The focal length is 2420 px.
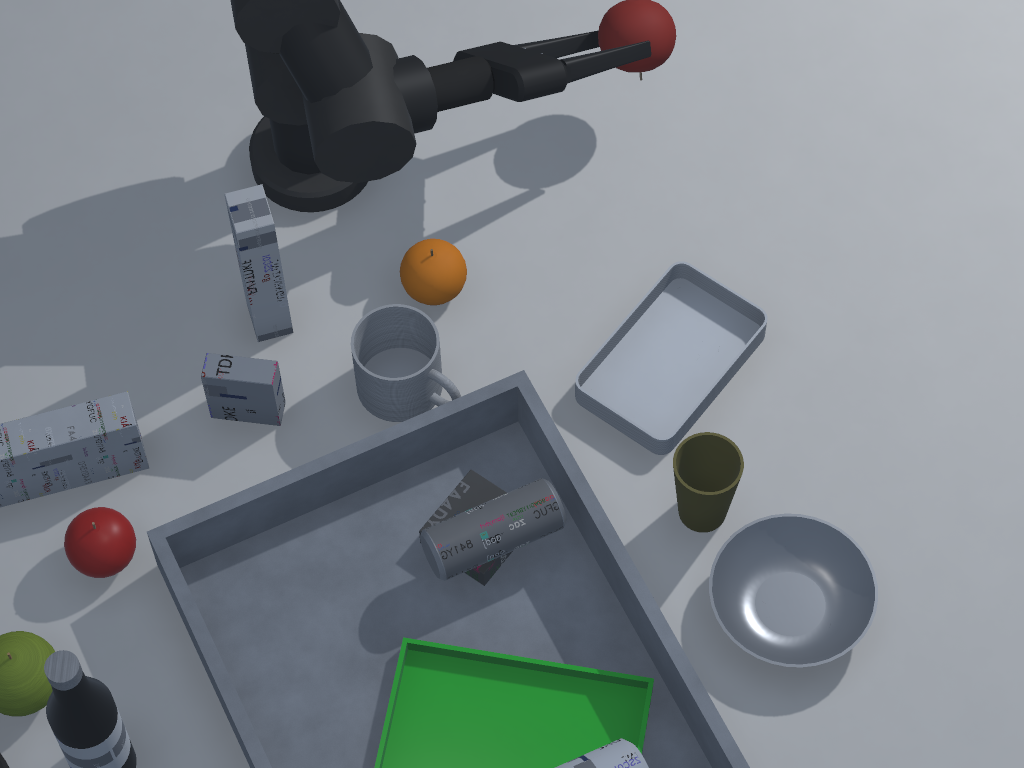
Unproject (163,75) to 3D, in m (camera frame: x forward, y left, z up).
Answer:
(2.657, 0.383, 0.339)

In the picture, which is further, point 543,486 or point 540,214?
point 540,214

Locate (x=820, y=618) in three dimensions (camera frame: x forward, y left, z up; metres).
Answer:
(2.322, -0.297, -0.225)

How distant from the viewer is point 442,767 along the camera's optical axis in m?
2.249

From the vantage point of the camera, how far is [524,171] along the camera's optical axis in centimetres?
258.8

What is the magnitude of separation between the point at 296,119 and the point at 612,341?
0.390 meters

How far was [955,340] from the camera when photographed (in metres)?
2.478

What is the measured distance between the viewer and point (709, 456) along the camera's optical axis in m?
2.342

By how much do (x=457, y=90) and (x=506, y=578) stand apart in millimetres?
488

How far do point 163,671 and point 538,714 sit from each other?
1.185 ft

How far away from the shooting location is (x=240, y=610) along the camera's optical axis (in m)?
2.334

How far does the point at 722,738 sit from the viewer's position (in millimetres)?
2187

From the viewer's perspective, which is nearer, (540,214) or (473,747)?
(473,747)

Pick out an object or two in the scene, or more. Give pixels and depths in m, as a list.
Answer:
- mug [398, 363]: 2.468 m
- tray [670, 357]: 2.469 m

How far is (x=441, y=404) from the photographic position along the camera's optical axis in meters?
2.420

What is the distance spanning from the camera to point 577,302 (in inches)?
98.66

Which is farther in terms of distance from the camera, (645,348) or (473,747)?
(645,348)

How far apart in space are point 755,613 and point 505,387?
0.328 m
